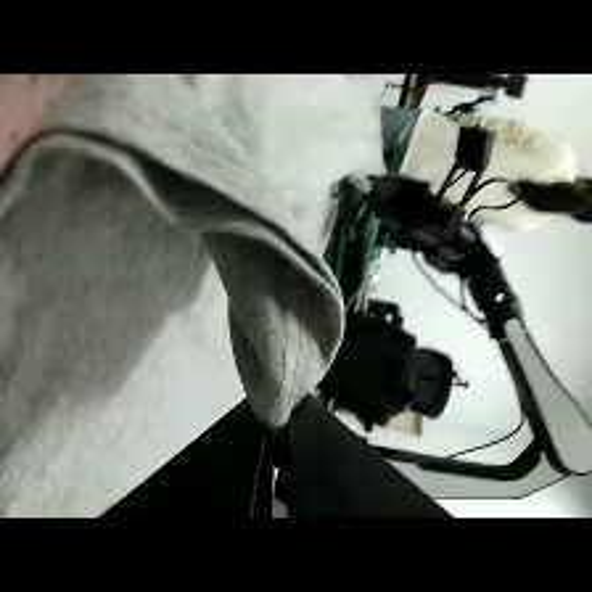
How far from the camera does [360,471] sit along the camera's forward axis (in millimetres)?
114

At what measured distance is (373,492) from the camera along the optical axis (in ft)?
0.348

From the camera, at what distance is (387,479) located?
11.0cm
